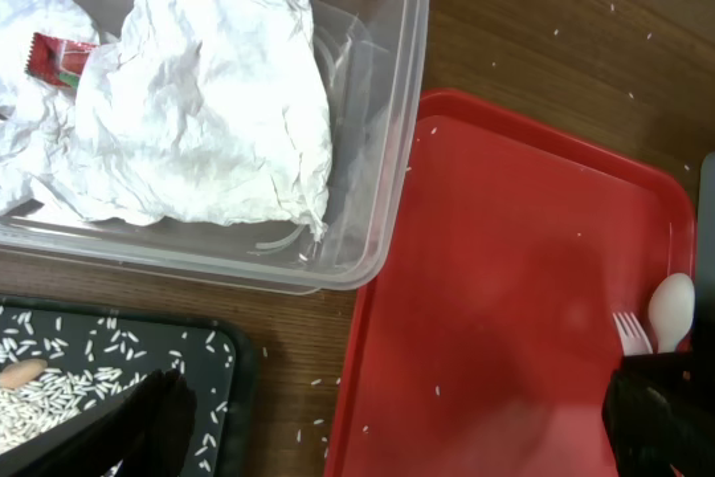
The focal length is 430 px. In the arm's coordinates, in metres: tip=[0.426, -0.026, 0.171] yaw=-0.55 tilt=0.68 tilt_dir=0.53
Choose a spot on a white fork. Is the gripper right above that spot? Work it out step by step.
White fork: at (632, 335)
Where the gripper would land: (293, 329)
Gap right in the image ≈ 0.274 m
Gap up in the image ≈ -0.010 m
Image right, in the arm's axes = (cos(yaw), sin(yaw)) = (cos(-0.55), sin(-0.55)) = (0.853, -0.523)
Image up, in the arm's axes = (-sin(yaw), cos(yaw)) = (0.523, 0.853)
Move = gap right × image right + gap up × image up = 0.274 × (0.853, -0.523) + (-0.010) × (0.523, 0.853) = (0.228, -0.152) m
New position = tip + move = (0.426, -0.026) + (0.228, -0.152) = (0.654, -0.178) m
Distance to move = √(0.228² + (-0.152)²) = 0.274 m
Lined up (within 0.02 m)? 0.274 ≥ 0.02, so no
